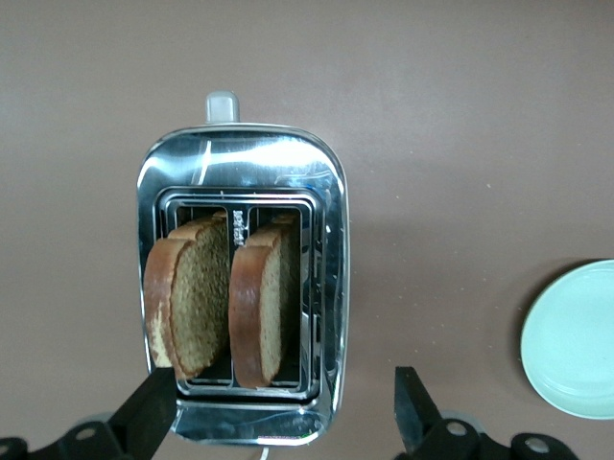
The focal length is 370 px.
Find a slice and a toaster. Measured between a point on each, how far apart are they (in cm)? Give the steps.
Slice: pixel (186, 268), depth ~ 24.1 cm
Toaster: pixel (252, 172), depth ~ 25.1 cm
Offset across the image ~ 7.7 cm
Depth offset = 25.1 - 24.1 = 1.0 cm
Straight-line distance = sqrt(offset across the image**2 + depth offset**2) = sqrt(7.7**2 + 1.0**2) = 7.8 cm
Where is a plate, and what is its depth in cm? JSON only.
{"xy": [568, 330], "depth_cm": 44.5}
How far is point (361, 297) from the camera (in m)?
0.456
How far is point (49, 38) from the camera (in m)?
0.420
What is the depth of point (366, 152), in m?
0.427
